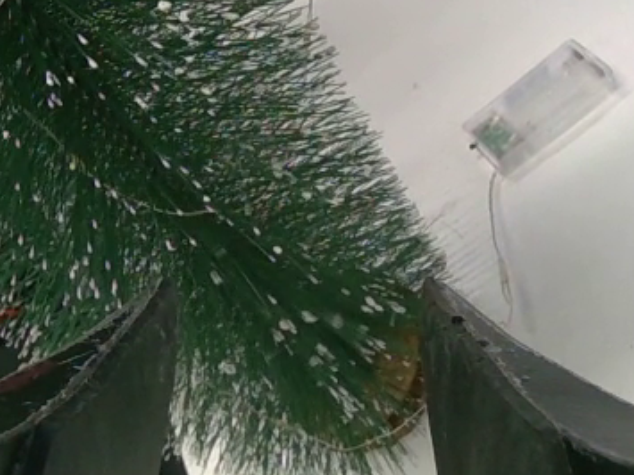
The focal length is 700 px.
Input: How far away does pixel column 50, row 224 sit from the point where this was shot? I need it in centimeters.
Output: The depth is 16.7 centimeters.
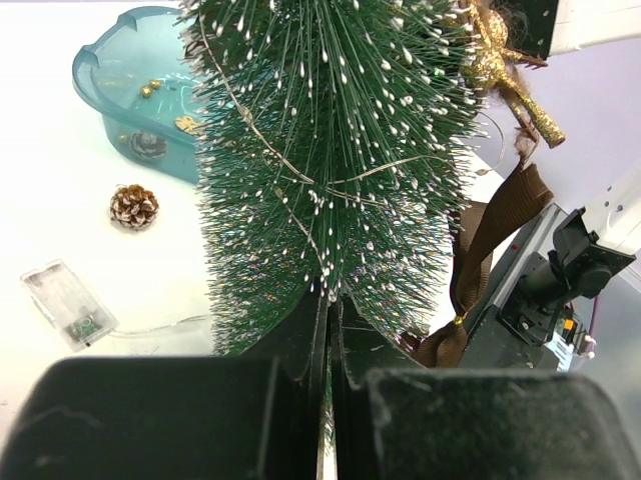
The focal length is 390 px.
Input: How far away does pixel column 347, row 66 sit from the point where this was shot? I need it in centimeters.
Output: The depth is 10.8 centimeters.
